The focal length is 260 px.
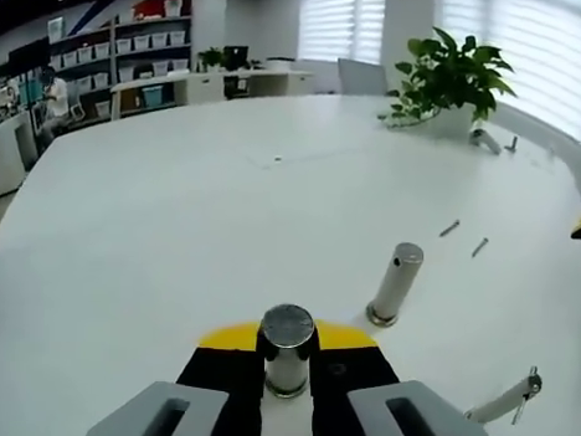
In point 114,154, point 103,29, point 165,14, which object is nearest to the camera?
point 114,154

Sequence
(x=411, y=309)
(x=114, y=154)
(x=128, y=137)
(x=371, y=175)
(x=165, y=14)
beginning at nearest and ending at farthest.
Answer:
(x=411, y=309) < (x=371, y=175) < (x=114, y=154) < (x=128, y=137) < (x=165, y=14)

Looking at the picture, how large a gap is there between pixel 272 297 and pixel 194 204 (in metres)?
0.161

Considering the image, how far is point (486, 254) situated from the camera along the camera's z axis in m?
0.248

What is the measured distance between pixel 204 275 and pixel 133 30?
5121mm

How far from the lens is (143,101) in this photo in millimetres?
3751

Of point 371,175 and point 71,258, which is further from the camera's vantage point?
point 371,175

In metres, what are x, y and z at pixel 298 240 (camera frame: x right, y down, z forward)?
(0.008, 0.022, 0.257)

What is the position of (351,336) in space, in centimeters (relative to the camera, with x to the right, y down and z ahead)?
(2.4, 4.6, 9.3)

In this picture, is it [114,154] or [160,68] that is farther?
[160,68]

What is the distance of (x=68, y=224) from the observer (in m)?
0.242

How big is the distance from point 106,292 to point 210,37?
209.39 inches

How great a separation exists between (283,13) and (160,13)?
2.254 meters

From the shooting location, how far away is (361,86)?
1249 millimetres

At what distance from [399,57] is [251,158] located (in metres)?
2.762

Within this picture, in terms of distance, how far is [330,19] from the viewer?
2.892 m

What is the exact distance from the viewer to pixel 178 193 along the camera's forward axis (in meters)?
0.317

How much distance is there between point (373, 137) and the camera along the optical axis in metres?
0.579

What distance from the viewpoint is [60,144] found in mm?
504

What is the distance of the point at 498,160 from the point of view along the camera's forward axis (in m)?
0.589

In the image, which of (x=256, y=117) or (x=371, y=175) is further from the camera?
(x=256, y=117)

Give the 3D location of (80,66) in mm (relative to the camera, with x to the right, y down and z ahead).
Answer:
(-3600, -2567, 2852)

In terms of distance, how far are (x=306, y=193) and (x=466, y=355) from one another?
25.9cm
